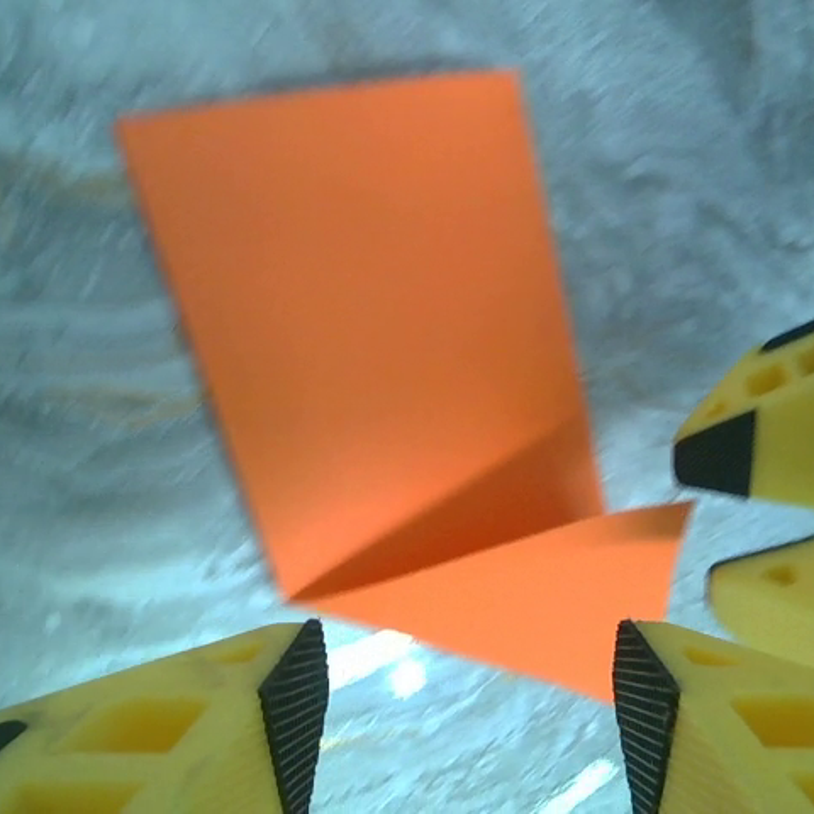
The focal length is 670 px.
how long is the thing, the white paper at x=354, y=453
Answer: I can't spot any white paper.
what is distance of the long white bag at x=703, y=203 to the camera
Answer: I can't spot any long white bag.
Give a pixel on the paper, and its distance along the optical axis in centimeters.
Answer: x=368, y=306, 15.0 centimeters
